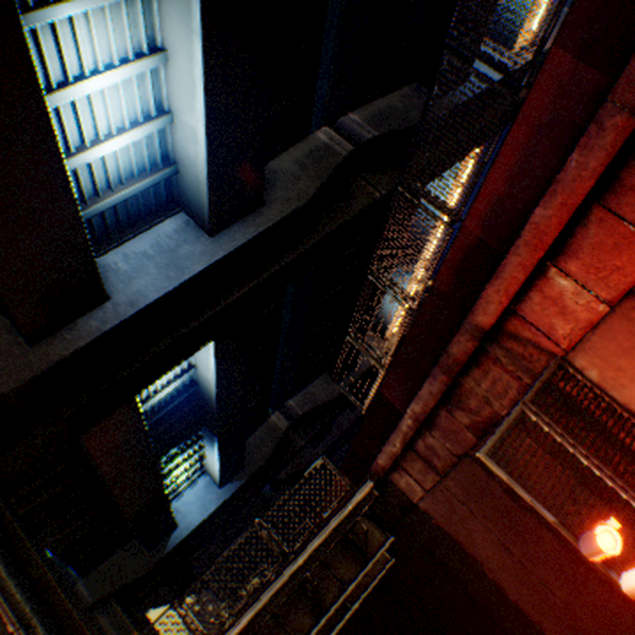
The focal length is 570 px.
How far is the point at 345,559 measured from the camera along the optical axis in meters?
17.1

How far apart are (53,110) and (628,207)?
438 inches

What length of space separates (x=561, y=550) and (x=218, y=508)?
99.4 feet

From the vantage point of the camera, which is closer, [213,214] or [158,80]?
[158,80]

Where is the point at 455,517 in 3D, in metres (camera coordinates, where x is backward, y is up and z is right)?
(-14.11, -4.72, 3.33)

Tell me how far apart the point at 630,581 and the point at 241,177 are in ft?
41.4

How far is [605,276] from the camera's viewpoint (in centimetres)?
692

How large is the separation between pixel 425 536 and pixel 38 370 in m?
11.0

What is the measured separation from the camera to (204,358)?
79.1 feet

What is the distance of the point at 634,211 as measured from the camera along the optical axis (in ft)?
20.1

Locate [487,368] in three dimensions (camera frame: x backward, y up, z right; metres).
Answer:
(-9.72, -0.83, 2.90)

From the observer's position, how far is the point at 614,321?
23.9ft

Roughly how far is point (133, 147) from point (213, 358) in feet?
35.8

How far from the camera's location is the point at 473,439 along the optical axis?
11.4 metres

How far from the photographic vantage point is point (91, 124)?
12.7 meters

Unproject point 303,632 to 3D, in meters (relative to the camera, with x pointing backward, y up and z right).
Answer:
(-16.08, -8.28, -0.36)

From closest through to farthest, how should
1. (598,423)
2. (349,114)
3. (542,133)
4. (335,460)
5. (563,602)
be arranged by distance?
(542,133) < (598,423) < (563,602) < (349,114) < (335,460)

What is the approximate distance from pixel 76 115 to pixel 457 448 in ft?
35.7

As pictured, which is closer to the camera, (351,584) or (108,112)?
(108,112)

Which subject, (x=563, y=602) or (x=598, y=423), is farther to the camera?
(x=563, y=602)

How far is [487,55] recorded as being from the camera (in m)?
6.54

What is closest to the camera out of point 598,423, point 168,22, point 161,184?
point 598,423

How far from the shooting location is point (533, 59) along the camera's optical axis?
6178 mm
